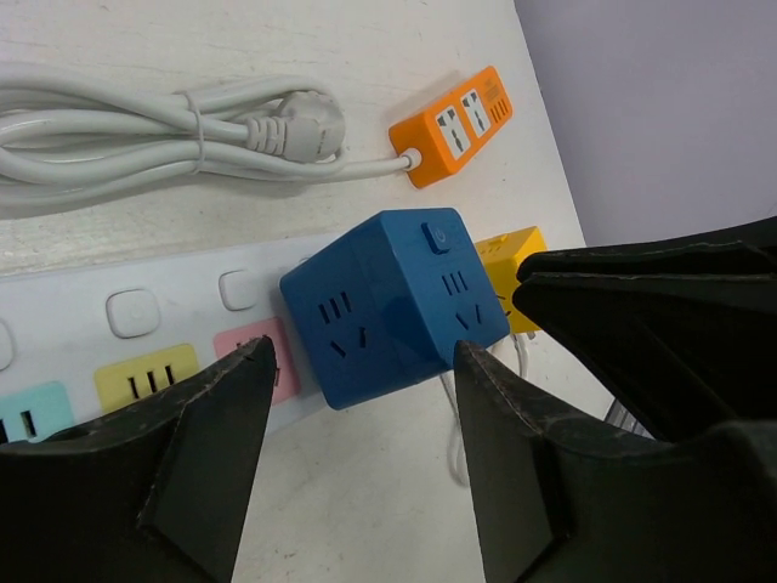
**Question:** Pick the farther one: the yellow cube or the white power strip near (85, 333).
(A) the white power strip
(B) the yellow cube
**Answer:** B

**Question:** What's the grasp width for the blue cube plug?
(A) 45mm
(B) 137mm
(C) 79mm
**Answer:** C

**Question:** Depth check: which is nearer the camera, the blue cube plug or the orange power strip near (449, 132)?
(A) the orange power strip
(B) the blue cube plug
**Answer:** B

